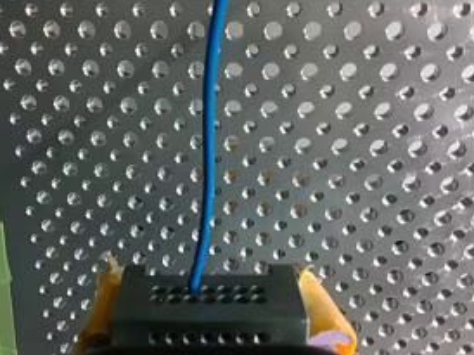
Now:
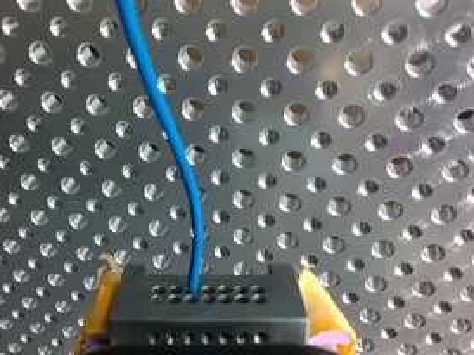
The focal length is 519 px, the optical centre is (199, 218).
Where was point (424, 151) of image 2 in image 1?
[395, 346]
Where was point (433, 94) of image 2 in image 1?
[398, 318]
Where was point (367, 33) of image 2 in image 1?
[361, 287]
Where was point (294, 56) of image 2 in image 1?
hidden
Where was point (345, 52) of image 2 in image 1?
[349, 295]
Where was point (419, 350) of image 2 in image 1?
out of view
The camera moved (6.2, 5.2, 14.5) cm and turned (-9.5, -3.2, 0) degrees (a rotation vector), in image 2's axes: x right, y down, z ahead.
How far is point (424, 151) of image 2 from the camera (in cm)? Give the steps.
In image 1: (395, 346)
Lens distortion: small
With the camera's turn undone = (395, 346) rotated by (9.5, 3.2, 0) degrees = (423, 259)
Disparity in y = 259 - 151 = 108 px
Pixels from centre = 259 - 218 = 41 px
Depth = (focal length * move down - pixels from centre * move ahead) / disparity = (519 * 5.2 - 41 * 14.5) / 108 = (2698.8 - 594.5) / 108 = 2104.3 / 108 = 19.5 cm
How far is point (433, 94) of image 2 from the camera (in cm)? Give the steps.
In image 1: (398, 318)
Lens distortion: small
With the camera's turn undone = (398, 318) rotated by (9.5, 3.2, 0) degrees = (428, 232)
Disparity in y = 232 - 94 = 138 px
Pixels from centre = 232 - 218 = 14 px
Depth = (focal length * move down - pixels from centre * move ahead) / disparity = (519 * 5.2 - 14 * 14.5) / 138 = (2698.8 - 203) / 138 = 2495.8 / 138 = 18.1 cm
